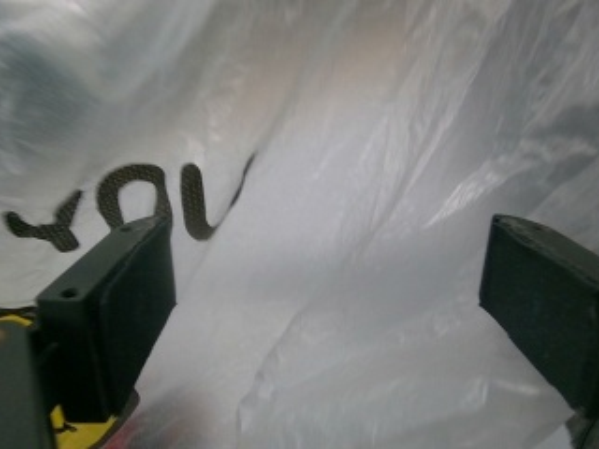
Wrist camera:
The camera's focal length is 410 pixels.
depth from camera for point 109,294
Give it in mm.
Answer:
71 mm
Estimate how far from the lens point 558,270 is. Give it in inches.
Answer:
3.1 in
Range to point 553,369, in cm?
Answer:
8.0 cm
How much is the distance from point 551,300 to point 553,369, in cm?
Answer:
1.4 cm
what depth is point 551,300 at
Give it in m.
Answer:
0.080 m
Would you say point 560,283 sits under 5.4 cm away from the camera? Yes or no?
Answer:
no
